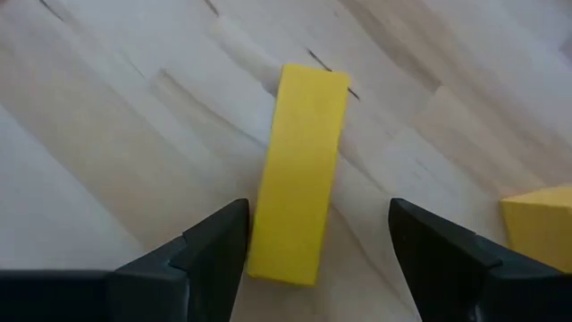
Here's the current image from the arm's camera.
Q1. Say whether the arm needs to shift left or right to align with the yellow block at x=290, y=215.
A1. Left, no doubt.

